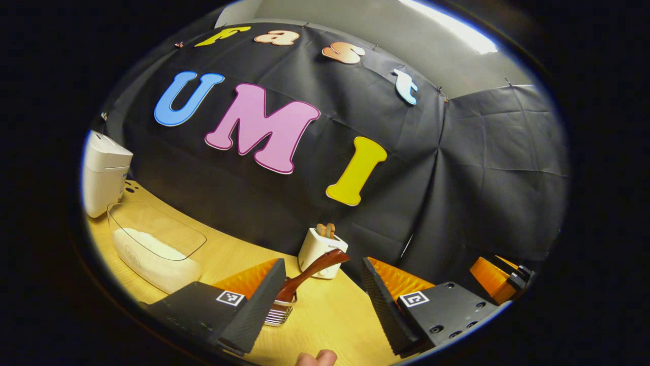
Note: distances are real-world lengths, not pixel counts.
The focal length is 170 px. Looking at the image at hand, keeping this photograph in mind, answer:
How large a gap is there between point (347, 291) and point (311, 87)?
0.874 metres

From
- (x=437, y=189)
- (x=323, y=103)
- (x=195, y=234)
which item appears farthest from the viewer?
(x=437, y=189)

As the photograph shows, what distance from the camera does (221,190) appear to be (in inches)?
20.20

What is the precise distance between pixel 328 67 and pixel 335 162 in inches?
19.09

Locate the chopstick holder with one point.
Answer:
(278,314)

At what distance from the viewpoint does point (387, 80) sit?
589mm

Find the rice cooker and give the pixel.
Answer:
(104,170)

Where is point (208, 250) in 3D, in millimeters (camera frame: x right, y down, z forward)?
(-362, 225, 374)

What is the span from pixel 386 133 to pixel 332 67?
0.415 meters

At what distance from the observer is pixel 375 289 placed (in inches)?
3.50

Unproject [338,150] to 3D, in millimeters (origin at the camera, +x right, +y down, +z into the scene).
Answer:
(50, -150, 580)

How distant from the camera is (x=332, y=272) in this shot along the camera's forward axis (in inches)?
19.44

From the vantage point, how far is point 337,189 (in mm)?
600

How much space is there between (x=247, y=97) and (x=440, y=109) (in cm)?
100.5

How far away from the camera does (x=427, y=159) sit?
0.667 meters

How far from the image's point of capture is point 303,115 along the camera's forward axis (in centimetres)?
52.9

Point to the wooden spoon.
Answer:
[314, 268]

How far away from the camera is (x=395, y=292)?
0.074 meters

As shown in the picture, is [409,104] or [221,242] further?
[409,104]

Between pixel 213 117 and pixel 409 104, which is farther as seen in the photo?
pixel 409 104
